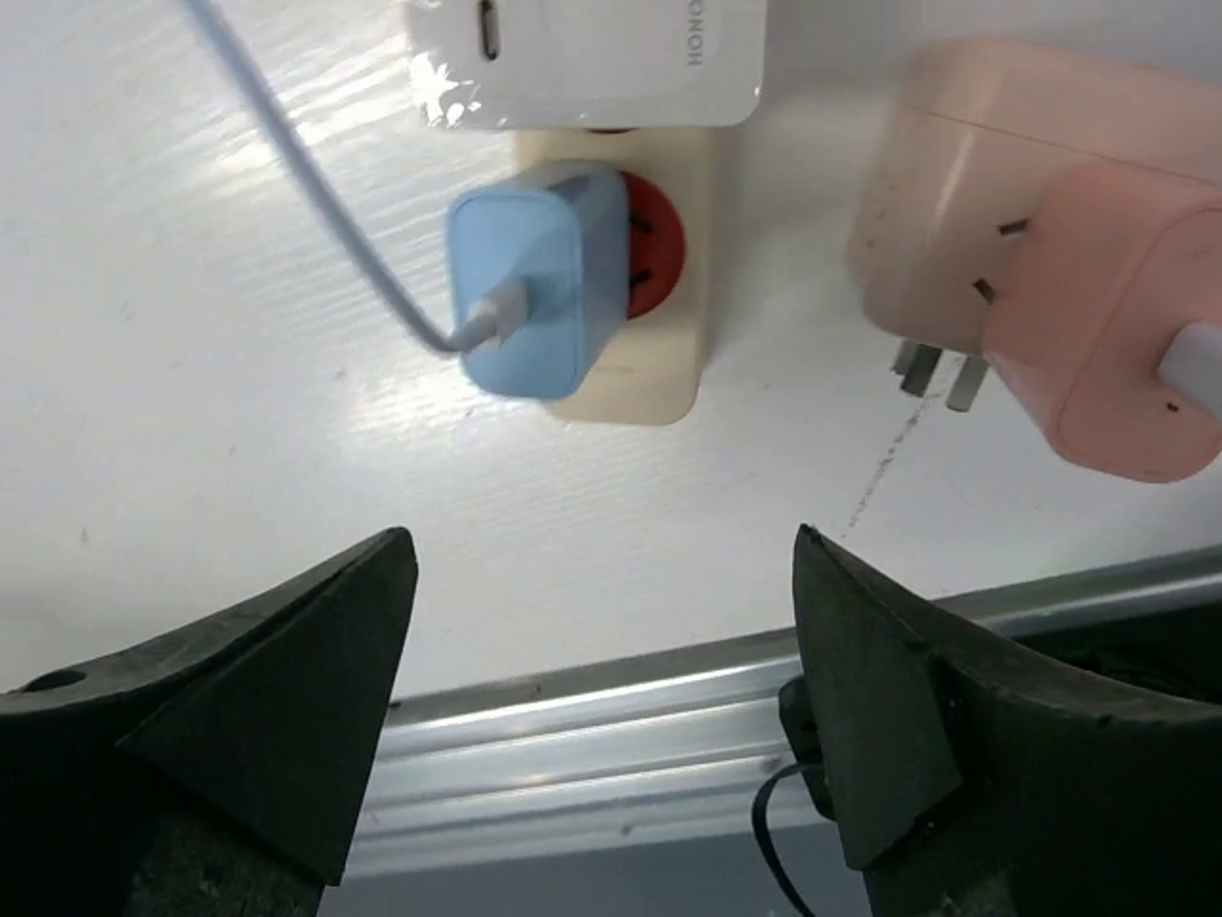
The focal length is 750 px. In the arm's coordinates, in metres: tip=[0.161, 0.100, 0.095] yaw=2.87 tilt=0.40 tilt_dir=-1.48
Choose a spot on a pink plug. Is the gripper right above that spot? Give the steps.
Pink plug: at (1104, 316)
Where the gripper would land: (646, 407)
Offset right in the picture: about 0.079 m
Offset up in the picture: about 0.052 m
Picture right, in the arm's axes = (cos(yaw), sin(yaw)) = (cos(2.87), sin(2.87)) = (-0.963, 0.268)
Picture up, in the arm's axes = (-sin(yaw), cos(yaw)) = (-0.268, -0.963)
Move = offset right * picture right + offset up * picture up = 0.079 * (-0.963, 0.268) + 0.052 * (-0.268, -0.963) = (-0.090, -0.029) m
Goal = tip + move = (0.161, 0.100) + (-0.090, -0.029) = (0.071, 0.071) m
Length of the move = sqrt((-0.090)^2 + (-0.029)^2) = 0.095 m
Lined up (within 0.02 m)? 0.095 >= 0.02, so no
